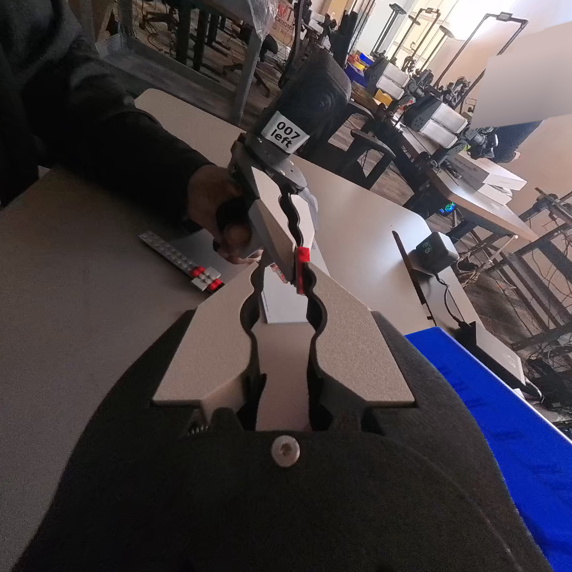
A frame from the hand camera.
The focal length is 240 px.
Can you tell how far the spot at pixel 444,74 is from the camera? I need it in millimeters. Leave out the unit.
3853

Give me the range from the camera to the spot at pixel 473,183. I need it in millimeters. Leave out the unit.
1335

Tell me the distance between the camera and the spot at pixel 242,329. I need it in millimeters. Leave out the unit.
85

